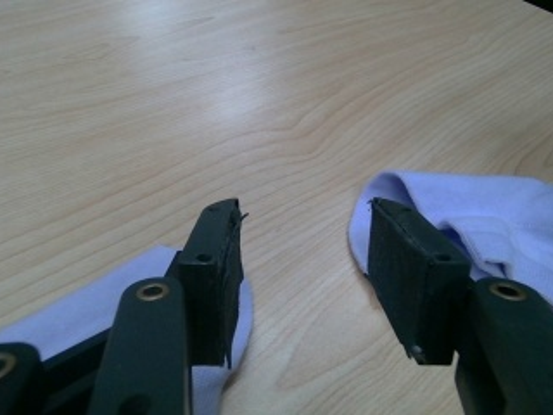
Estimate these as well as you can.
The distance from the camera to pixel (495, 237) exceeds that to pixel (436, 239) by 9.5 cm.
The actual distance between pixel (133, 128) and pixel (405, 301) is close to 20.9 cm.
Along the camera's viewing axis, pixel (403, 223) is 8.8 cm out.
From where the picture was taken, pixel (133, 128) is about 23.8 cm away.
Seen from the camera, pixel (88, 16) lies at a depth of 32.2 cm.
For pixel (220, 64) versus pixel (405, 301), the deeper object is pixel (220, 64).
